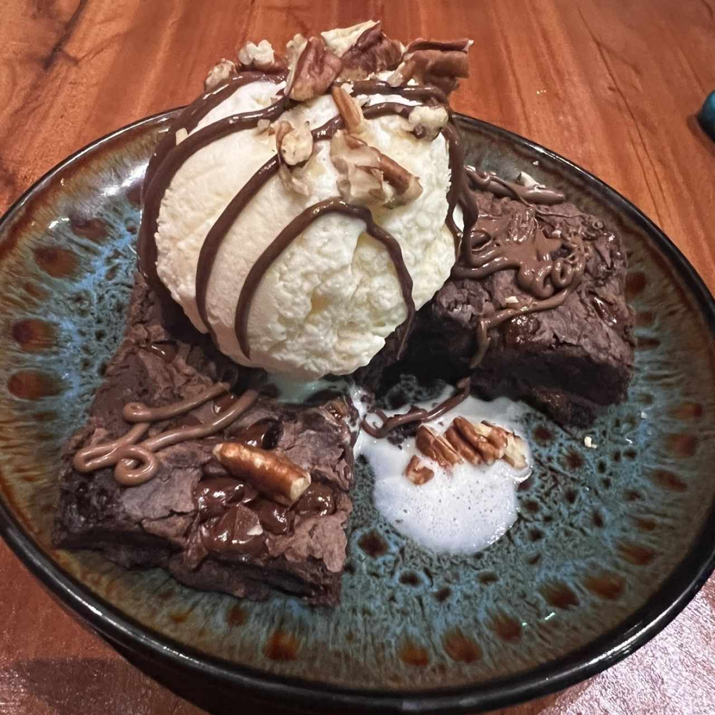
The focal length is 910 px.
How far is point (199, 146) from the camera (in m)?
0.203
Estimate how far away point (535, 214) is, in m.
0.263
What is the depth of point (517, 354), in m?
0.248
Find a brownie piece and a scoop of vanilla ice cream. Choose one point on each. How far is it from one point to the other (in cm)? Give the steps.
Brownie piece: pixel (200, 485), depth: about 20.5 cm
Scoop of vanilla ice cream: pixel (321, 262), depth: about 19.7 cm
Offset in the image plane: about 5.7 cm
Depth offset = 20.5 - 19.7 = 0.8 cm
Total distance = sqrt(offset in the image plane^2 + depth offset^2) = sqrt(5.7^2 + 0.8^2) = 5.8 cm
